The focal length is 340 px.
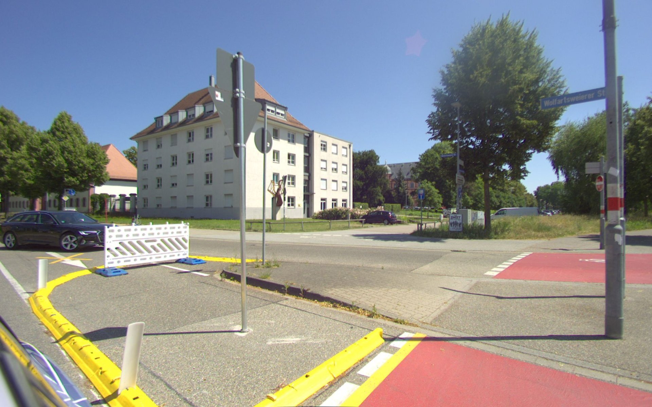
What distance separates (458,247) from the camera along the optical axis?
13395 millimetres

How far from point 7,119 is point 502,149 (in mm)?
68327

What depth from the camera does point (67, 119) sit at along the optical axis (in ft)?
113

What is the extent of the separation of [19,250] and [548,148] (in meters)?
24.7

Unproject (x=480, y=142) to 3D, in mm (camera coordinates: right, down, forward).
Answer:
(8919, -3264, 18993)

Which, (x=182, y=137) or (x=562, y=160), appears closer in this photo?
(x=562, y=160)

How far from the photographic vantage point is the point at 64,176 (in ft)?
112

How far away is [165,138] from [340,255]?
42.8m

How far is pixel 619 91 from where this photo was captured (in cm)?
564

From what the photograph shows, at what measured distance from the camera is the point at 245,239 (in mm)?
17606

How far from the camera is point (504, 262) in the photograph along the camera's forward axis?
373 inches

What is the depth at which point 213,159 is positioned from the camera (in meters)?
39.8

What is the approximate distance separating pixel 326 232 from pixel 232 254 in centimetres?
1126

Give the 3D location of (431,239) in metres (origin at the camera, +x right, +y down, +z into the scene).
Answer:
(5.37, 1.78, 16.55)

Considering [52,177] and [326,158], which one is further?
[326,158]

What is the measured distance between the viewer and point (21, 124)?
53.7 meters

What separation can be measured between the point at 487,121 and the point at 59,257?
20.0 metres

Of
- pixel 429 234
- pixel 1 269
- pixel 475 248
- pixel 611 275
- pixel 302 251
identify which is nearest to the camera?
pixel 611 275

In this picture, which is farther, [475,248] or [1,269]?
[475,248]

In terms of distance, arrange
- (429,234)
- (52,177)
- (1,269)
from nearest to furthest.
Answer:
1. (1,269)
2. (429,234)
3. (52,177)

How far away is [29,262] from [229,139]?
1177 inches

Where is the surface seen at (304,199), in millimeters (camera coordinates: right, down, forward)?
(-2237, -313, 45123)

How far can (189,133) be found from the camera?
1704 inches
